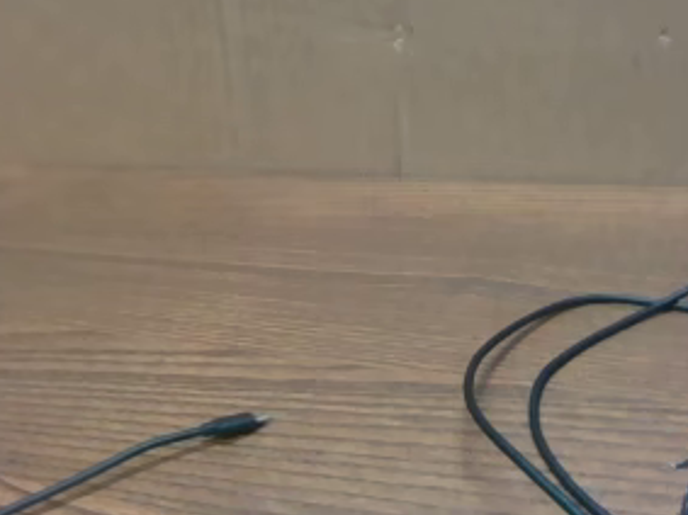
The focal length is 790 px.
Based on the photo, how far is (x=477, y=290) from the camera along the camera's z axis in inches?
19.52

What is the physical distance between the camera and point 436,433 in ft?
1.265

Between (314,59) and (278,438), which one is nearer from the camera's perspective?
(278,438)

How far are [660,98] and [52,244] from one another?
0.469 metres

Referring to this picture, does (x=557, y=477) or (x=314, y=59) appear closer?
(x=557, y=477)

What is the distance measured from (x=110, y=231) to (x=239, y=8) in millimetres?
211

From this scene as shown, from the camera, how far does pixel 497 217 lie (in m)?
0.578

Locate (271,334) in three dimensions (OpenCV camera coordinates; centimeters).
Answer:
(-4.4, 4.5, 47.1)

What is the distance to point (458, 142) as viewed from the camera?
2.080 ft

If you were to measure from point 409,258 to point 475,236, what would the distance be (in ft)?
0.177

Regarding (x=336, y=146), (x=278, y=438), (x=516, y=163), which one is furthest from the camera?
(x=336, y=146)

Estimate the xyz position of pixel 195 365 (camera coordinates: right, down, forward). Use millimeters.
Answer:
(-84, 61, 450)

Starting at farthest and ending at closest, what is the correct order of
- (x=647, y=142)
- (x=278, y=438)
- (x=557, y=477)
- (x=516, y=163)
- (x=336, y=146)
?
1. (x=336, y=146)
2. (x=516, y=163)
3. (x=647, y=142)
4. (x=278, y=438)
5. (x=557, y=477)

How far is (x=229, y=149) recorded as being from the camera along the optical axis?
2.297 ft

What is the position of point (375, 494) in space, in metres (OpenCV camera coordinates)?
(0.013, 0.103, 0.354)

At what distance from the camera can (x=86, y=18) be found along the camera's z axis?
0.685 metres

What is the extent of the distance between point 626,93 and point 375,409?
1.063 feet

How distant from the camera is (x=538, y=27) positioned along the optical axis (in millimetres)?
575

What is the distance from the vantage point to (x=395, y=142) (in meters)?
0.650

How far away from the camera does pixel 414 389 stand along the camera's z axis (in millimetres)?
414

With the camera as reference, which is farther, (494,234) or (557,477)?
(494,234)

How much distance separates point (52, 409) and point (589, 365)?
0.938ft

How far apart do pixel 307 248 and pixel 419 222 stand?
0.087 m
